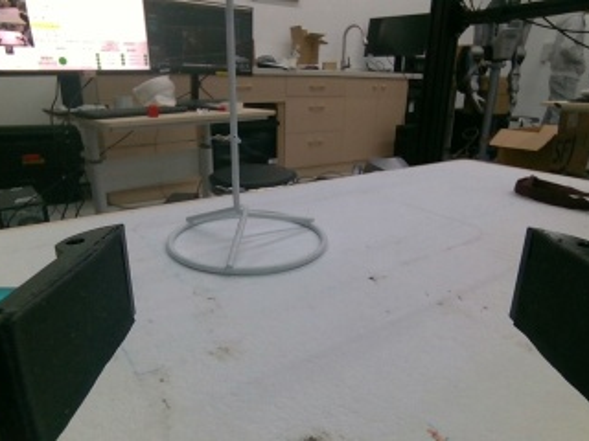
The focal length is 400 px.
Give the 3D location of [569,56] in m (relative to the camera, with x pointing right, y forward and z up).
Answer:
(2.322, 3.422, 1.393)

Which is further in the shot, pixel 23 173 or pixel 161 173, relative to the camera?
pixel 23 173

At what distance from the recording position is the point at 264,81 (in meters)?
2.731

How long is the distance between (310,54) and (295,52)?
0.389 ft

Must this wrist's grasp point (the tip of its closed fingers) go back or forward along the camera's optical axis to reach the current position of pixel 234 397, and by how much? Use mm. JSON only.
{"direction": "forward", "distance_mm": 66}

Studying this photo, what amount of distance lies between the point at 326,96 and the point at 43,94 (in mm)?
1973

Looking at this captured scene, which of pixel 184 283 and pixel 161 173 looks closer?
pixel 184 283

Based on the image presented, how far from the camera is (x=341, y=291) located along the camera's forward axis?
274 mm

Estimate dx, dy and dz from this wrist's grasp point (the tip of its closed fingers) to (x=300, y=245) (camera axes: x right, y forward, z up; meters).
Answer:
(-0.001, 0.234, -0.014)

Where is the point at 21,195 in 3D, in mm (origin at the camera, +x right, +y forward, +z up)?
(-1080, 1533, 98)

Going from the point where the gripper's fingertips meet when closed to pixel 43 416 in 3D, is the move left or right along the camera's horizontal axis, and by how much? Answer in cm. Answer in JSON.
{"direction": "left", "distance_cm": 4.4}

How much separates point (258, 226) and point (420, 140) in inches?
51.33

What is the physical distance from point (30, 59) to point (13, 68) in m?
0.065

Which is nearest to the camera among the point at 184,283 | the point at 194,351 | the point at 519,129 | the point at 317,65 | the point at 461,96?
the point at 194,351

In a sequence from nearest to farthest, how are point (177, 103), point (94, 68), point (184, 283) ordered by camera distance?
point (184, 283) → point (94, 68) → point (177, 103)

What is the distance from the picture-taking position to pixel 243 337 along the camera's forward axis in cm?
22.2

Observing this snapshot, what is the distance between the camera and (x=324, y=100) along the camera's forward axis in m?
3.050

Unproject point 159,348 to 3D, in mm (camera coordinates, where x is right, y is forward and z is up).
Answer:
(-72, 211, -68)

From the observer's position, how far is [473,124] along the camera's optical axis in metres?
3.457

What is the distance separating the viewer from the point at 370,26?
351.3 centimetres

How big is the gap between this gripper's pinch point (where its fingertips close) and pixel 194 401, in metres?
0.109

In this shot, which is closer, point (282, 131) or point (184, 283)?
point (184, 283)

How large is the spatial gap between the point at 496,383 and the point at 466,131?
368.4 cm

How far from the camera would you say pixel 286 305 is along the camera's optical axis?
9.98 inches

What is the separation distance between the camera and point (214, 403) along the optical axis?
0.176m

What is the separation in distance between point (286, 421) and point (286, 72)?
287.6 cm

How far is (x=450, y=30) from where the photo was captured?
1.393m
